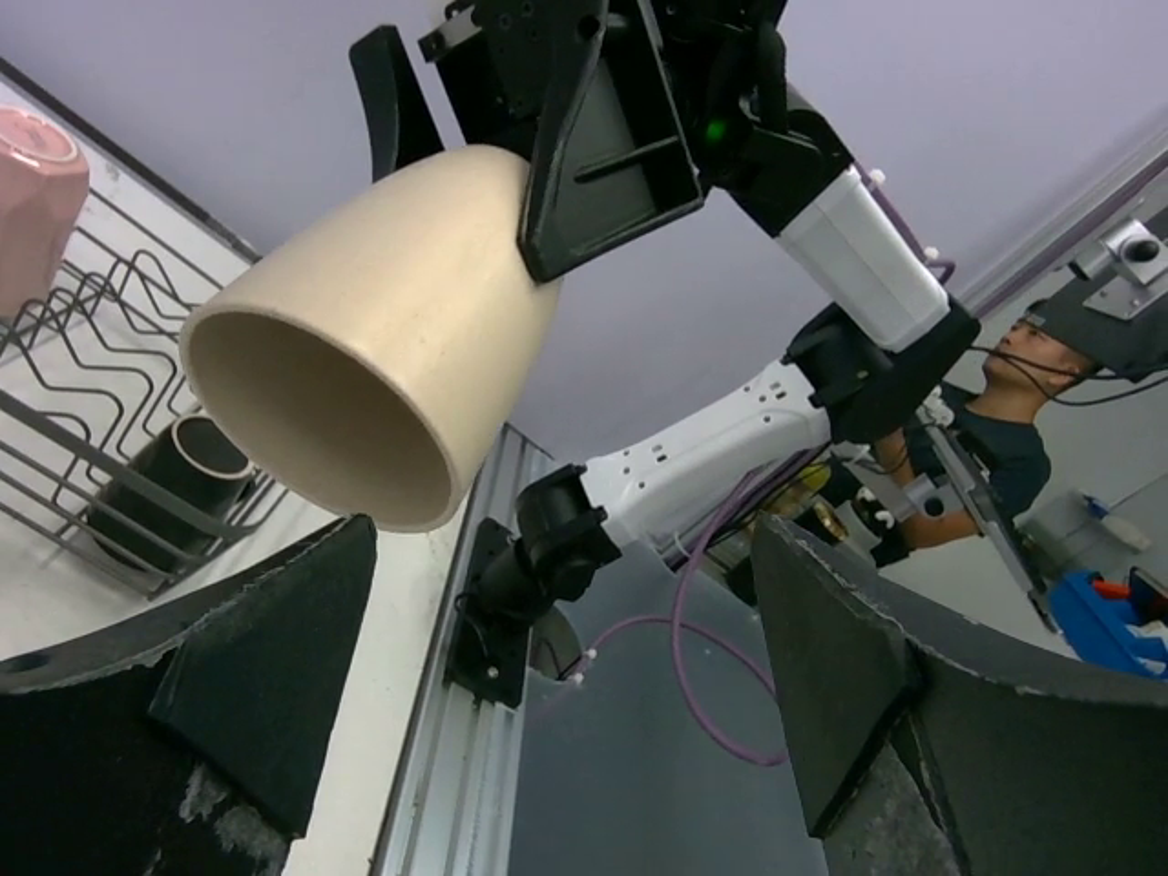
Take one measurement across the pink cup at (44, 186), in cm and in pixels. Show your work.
True span ≈ 11.6 cm
Opposite edges: (44, 119), (44, 298)
Apparent span = 298 − 119 = 179 px
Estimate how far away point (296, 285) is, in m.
0.16
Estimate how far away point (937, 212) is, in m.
0.74
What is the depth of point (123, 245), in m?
0.62
